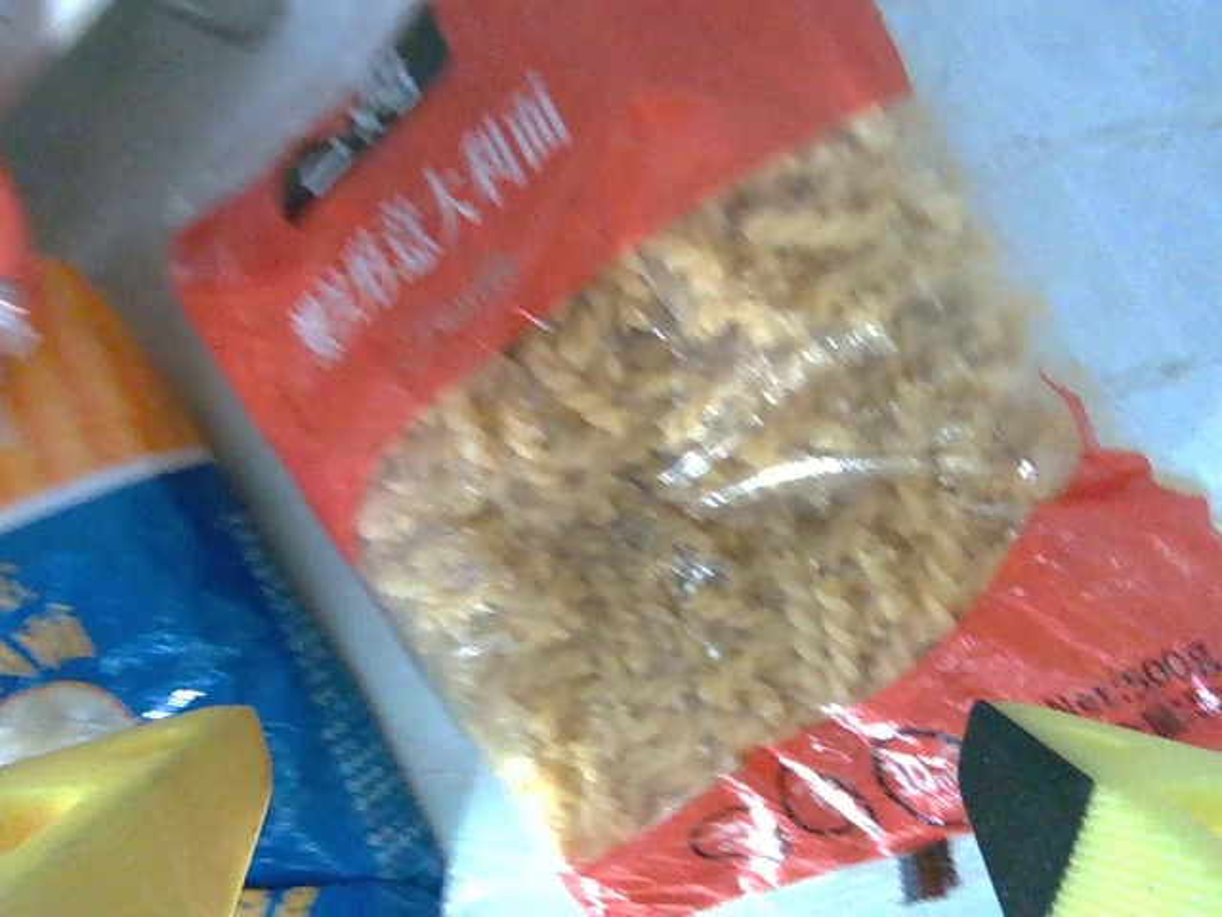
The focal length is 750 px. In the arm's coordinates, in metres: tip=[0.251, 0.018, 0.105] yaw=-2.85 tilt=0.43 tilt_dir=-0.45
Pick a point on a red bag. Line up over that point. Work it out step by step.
Red bag: at (707, 440)
Spot straight below the gripper: (707, 591)
Error right in the image: about 0.000 m
Error up in the image: about 0.029 m
Image right, in the arm's axes = (cos(yaw), sin(yaw)) = (cos(-2.85), sin(-2.85)) = (-0.958, -0.287)
Image up, in the arm's axes = (-sin(yaw), cos(yaw)) = (0.287, -0.958)
Move = error right * image right + error up * image up = 0.000 * (-0.958, -0.287) + 0.029 * (0.287, -0.958) = (0.008, -0.028) m
New position = tip + move = (0.251, 0.018) + (0.008, -0.028) = (0.259, -0.010) m
Length of the move = sqrt(0.008^2 + (-0.028)^2) = 0.029 m
Lined up to begin with (within 0.02 m)? 0.029 >= 0.02, so no
